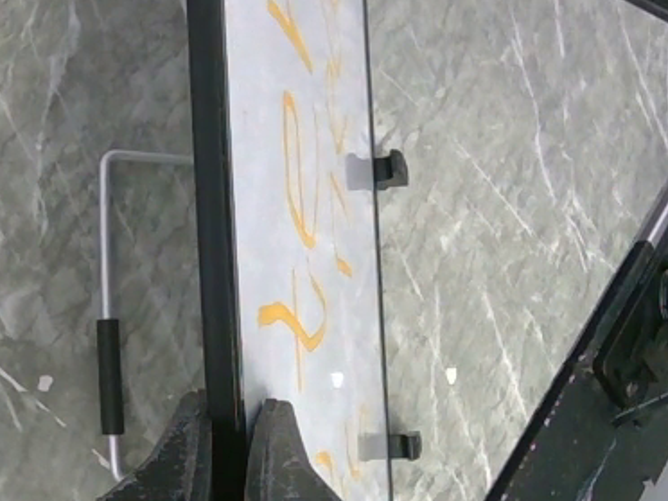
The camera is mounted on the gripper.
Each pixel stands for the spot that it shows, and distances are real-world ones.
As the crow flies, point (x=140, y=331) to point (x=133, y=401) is 3.3 centimeters.
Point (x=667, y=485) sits 58.6 centimeters from the camera.
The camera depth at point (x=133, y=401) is 35.3 centimeters.
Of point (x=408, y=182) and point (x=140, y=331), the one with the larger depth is point (x=408, y=182).
